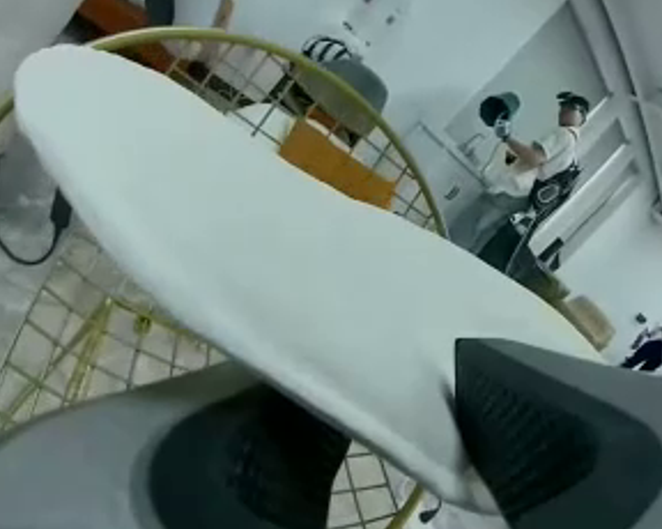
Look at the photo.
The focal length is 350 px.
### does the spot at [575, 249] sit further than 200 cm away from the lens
yep

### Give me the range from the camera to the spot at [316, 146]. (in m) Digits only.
1.318

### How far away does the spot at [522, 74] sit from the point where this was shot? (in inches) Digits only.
92.6

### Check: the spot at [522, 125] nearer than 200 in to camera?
yep

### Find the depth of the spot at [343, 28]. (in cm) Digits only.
177.2

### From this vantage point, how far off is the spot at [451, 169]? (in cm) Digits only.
230.9

